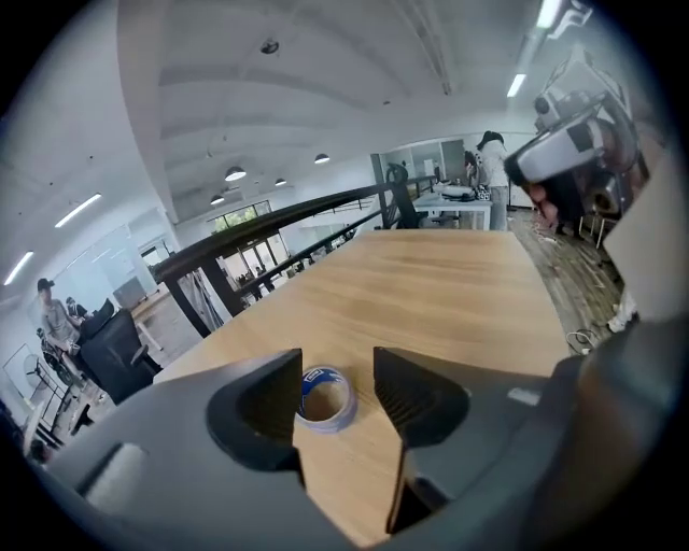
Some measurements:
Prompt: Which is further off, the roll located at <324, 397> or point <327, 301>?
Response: Point <327, 301>, it's more distant.

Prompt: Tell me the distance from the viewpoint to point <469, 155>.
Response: Its depth is about 122.2 cm.

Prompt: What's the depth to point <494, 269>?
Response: About 38.8 cm.

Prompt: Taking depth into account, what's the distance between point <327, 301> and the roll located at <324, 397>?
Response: approx 27.0 cm

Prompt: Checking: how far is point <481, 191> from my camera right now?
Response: 125.3 cm.

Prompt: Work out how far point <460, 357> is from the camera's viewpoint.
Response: It's about 22.6 cm away.

